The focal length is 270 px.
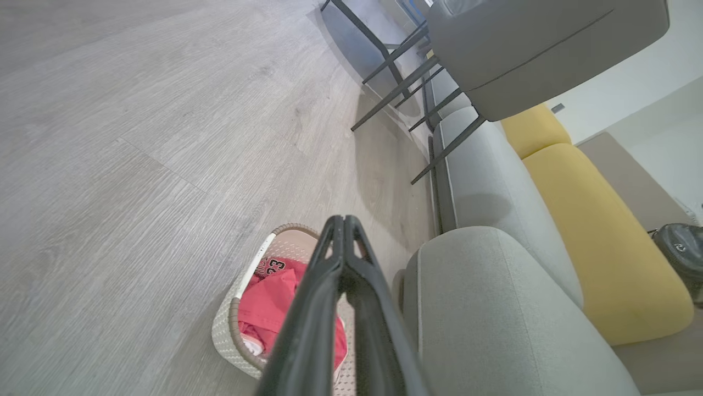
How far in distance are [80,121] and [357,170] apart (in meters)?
0.724

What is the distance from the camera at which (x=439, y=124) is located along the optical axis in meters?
1.690

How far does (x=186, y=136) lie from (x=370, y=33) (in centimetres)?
129.3

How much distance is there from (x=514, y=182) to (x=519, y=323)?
0.733 meters

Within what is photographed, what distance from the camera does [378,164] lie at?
3.605 ft

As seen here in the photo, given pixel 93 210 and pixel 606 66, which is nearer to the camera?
pixel 93 210

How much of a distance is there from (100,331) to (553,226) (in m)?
1.445

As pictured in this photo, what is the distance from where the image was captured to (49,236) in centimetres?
35.2

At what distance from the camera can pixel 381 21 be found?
7.902 feet

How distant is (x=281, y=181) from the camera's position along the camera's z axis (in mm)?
702

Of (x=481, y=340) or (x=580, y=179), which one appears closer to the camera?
(x=481, y=340)

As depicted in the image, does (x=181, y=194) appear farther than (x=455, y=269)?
No

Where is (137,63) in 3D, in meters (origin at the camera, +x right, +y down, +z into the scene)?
(-0.474, -0.276, 0.580)

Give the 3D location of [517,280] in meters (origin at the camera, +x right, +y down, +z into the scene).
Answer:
(0.366, 0.204, 0.576)

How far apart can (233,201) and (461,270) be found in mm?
545

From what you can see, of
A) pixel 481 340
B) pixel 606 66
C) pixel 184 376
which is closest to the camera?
pixel 184 376

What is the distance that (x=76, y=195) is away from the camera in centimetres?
39.6

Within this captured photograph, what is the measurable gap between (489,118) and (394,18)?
7.593ft

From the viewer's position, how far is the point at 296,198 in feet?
2.321

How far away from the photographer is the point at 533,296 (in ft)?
1.845

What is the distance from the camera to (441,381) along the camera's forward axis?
503 millimetres

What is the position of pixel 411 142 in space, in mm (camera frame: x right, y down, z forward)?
(333, -245, 1456)

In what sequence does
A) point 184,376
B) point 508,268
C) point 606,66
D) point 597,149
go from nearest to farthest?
point 184,376
point 508,268
point 606,66
point 597,149
